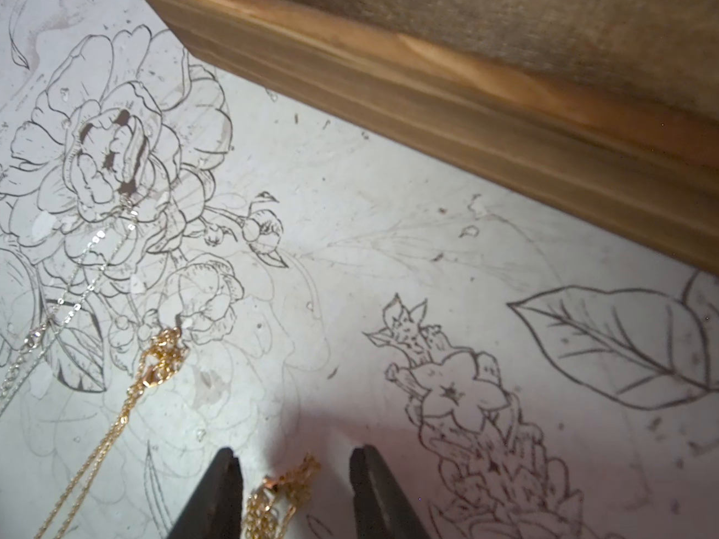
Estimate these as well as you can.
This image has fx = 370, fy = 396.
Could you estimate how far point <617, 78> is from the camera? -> I'd estimate 10.6 centimeters.
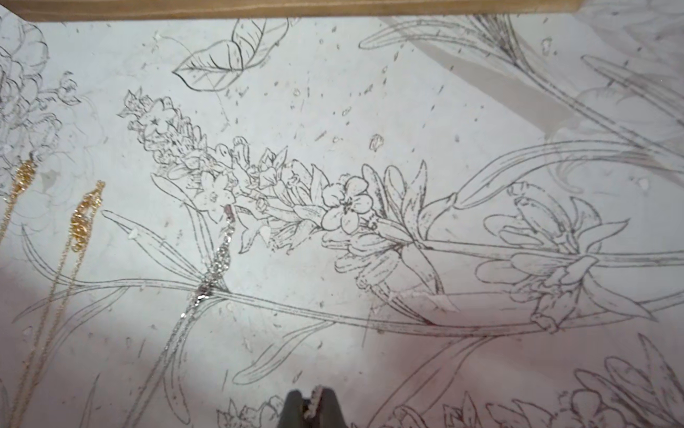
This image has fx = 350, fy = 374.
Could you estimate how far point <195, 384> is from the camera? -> I'd estimate 14.2 centimeters.
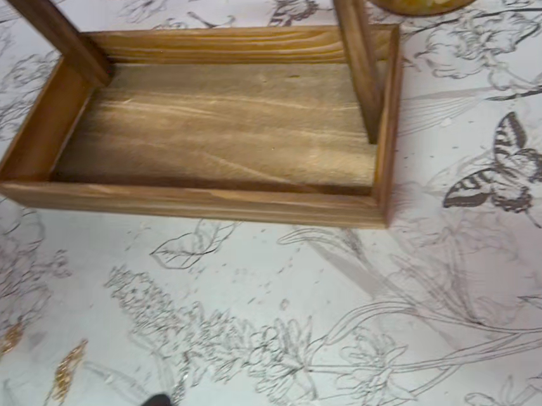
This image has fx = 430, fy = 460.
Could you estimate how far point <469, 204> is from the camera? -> I'd estimate 27.7 centimeters.
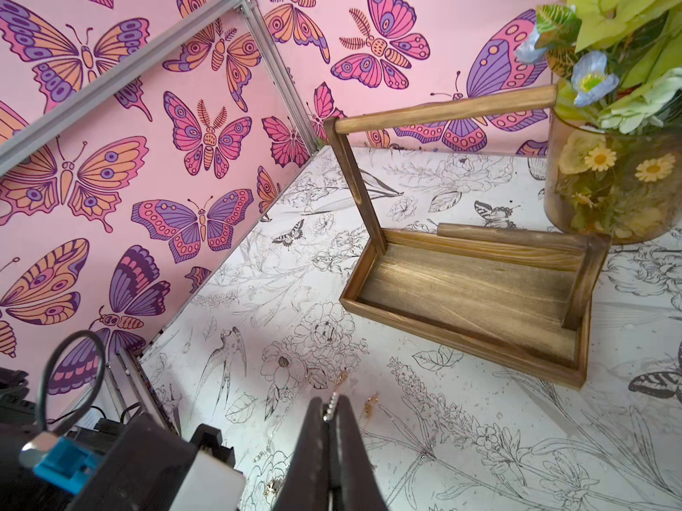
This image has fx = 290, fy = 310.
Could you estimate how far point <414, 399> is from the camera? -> I'd estimate 37.7 centimeters.
